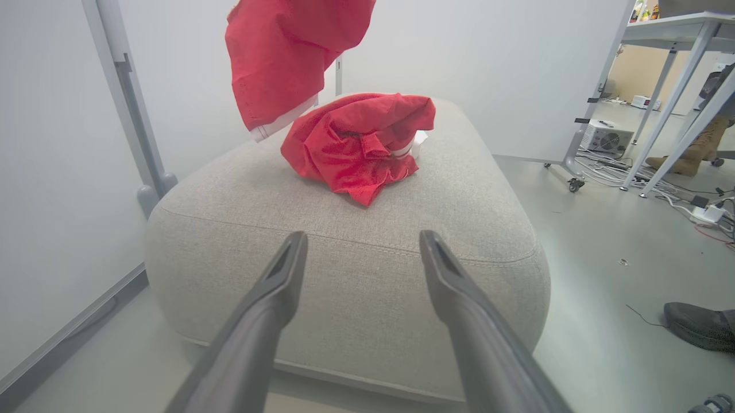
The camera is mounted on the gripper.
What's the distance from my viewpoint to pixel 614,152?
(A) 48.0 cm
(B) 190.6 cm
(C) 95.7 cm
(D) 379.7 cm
(B) 190.6 cm
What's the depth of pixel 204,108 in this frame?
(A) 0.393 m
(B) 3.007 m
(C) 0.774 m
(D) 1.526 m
(C) 0.774 m
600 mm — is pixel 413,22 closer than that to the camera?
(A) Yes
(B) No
(B) No
